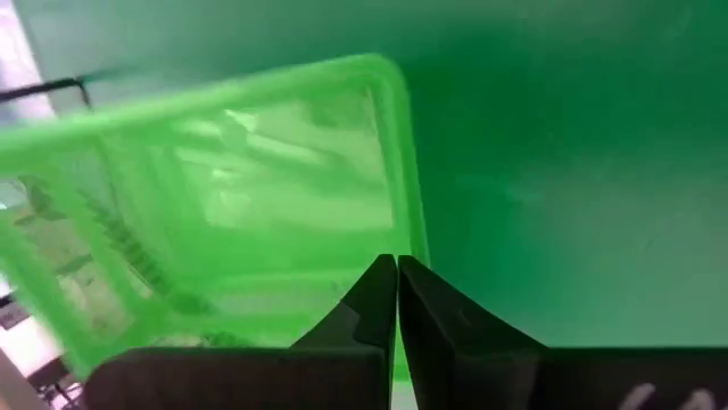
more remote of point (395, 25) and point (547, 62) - point (395, 25)
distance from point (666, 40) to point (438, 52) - 5.9 cm
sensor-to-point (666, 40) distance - 8.6 cm
